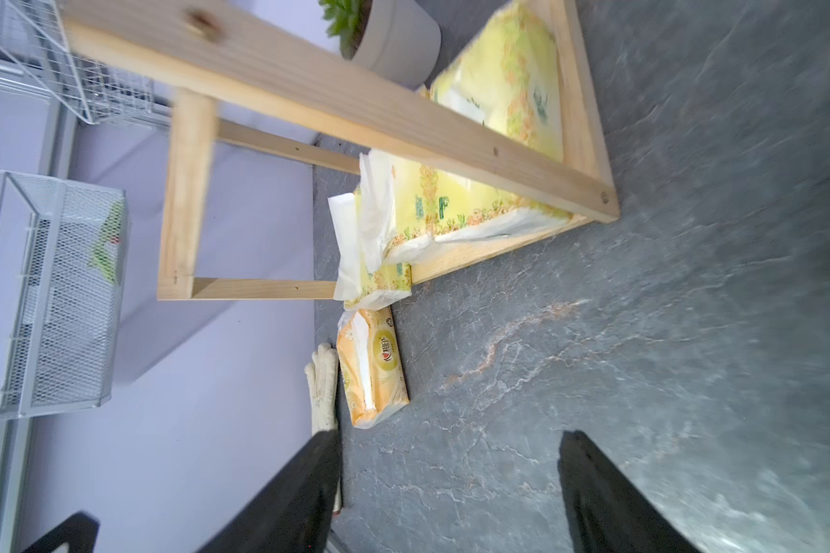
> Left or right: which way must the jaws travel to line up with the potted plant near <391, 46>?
Looks like left.
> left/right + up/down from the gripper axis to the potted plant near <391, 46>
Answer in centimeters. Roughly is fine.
Move 6cm left and 13cm up.
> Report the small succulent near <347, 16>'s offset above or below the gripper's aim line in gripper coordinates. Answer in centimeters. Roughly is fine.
Move 16cm up.
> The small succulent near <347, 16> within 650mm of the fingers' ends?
Yes
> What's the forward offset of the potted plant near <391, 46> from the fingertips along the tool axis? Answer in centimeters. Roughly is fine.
Approx. 32cm.
